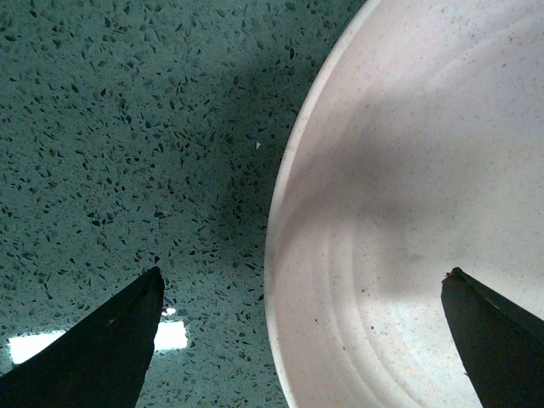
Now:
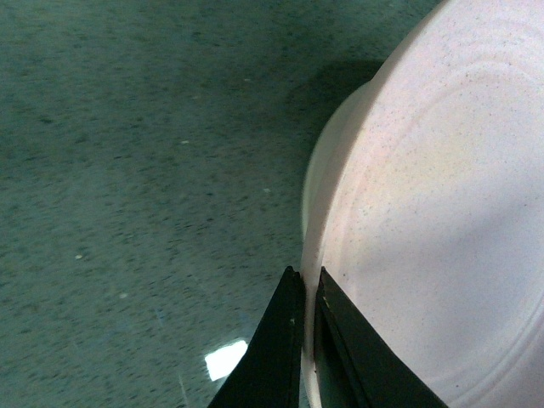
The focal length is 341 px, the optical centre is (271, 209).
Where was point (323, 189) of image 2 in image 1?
moved
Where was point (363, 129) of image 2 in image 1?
moved
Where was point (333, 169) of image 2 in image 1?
moved
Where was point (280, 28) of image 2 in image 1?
out of view
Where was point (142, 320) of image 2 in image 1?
out of view
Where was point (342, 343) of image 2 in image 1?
on the gripper
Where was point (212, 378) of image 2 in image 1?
out of view
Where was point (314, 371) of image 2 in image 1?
on the gripper
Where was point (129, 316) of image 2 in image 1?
out of view
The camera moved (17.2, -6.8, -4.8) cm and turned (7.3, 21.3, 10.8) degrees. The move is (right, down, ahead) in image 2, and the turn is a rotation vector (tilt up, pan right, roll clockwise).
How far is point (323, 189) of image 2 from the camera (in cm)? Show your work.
Same point in image 1: it moved, so can't triangulate
Depth by eye ≈ 8.9 cm
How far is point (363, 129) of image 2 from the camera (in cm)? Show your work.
Same point in image 1: it moved, so can't triangulate
Depth by eye ≈ 8.6 cm
